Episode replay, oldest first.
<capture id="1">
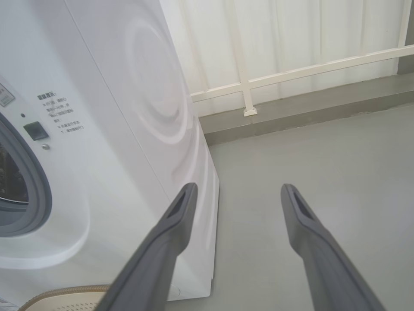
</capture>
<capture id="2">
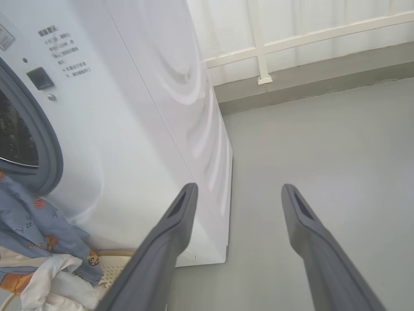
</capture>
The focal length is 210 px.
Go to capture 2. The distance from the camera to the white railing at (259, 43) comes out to 1003 mm.
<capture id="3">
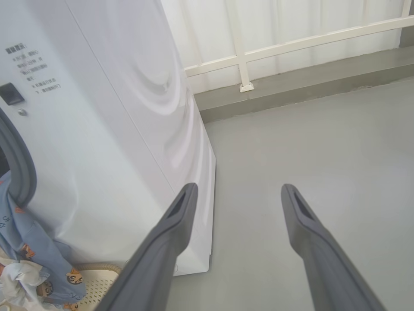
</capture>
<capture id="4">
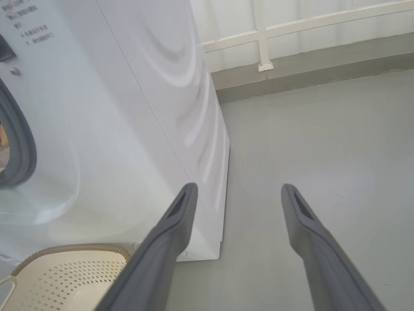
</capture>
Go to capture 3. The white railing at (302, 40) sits 987 mm from the camera.
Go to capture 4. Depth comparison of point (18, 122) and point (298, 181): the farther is point (298, 181).
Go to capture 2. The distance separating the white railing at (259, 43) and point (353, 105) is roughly 509 mm.
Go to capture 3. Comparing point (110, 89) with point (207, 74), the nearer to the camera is point (110, 89).
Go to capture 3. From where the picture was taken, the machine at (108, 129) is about 252 mm away.
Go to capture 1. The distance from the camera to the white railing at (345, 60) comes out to 987 mm.
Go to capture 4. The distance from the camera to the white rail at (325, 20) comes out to 895 mm.
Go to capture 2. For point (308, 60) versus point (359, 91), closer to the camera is point (359, 91).
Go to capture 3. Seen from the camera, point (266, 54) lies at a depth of 1035 mm.
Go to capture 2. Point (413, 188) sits 437 mm from the camera.
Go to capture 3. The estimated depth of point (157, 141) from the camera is 360 mm.
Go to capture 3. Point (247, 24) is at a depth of 1004 mm.
